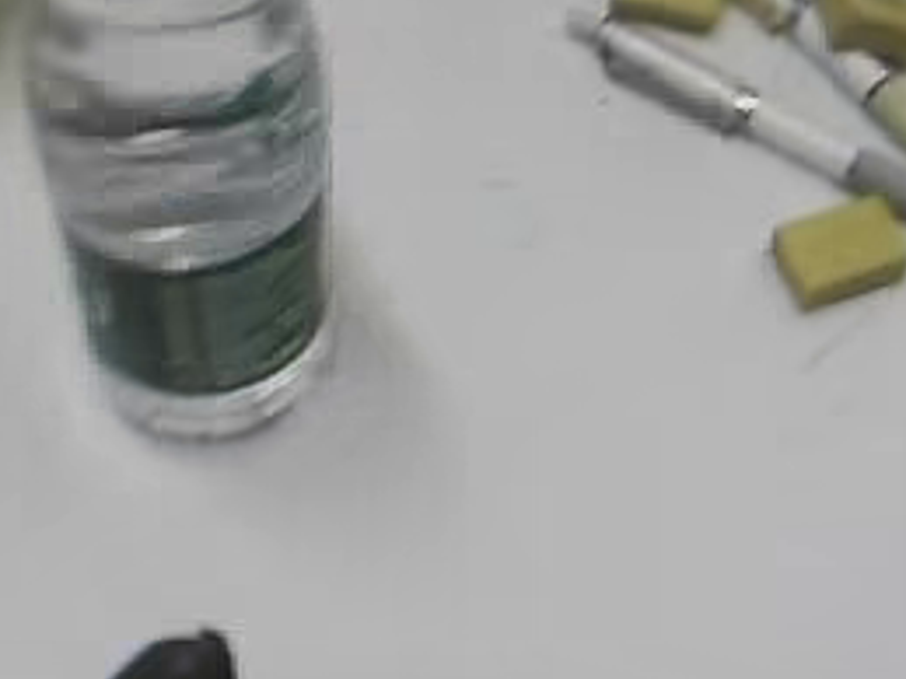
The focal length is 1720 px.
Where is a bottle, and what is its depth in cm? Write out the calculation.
Location: (176, 117)
Opposite edges: (28, 114), (322, 68)
Size in pixels = sqrt((322 - 28)^2 + (114 - 68)^2) = 298 px
Physical size: about 5.6 cm
Depth = focal length * physical size / size in pixels = 1720 * 5.6 / 298 = 32.3 cm
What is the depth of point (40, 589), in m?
0.389
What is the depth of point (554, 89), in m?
0.480
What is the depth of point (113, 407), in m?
0.415
